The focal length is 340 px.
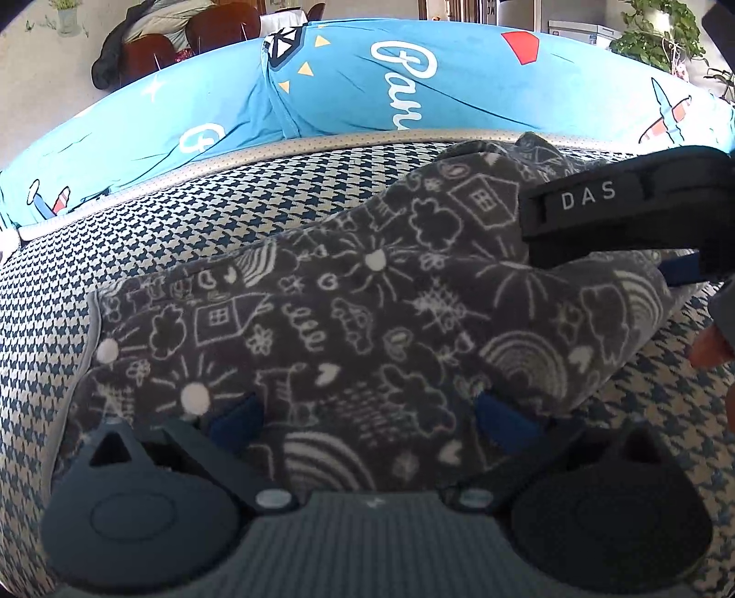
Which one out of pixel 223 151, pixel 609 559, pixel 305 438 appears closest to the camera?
pixel 609 559

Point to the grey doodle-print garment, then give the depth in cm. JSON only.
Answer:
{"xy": [348, 322], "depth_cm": 16.9}

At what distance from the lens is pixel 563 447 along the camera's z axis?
7.0 centimetres

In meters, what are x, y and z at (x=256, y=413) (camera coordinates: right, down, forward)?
(-0.047, 0.038, 0.125)

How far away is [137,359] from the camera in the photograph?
159 mm

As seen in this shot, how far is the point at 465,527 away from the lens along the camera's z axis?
0.051m

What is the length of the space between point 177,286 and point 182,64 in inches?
15.41

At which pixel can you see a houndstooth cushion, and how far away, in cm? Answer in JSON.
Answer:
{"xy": [152, 221], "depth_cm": 31.6}

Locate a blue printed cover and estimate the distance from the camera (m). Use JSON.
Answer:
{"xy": [348, 92], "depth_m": 0.365}

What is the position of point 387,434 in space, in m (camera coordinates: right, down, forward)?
(0.005, 0.043, 0.120)

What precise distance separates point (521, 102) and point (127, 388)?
51.8cm

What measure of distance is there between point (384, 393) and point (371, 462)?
0.030 meters

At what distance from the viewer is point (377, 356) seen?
15.3 centimetres

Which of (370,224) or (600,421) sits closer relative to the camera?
(600,421)

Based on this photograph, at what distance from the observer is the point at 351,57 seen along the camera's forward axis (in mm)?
340

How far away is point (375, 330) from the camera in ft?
0.535

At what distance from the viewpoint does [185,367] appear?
0.513 ft

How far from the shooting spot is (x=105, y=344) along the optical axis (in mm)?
162
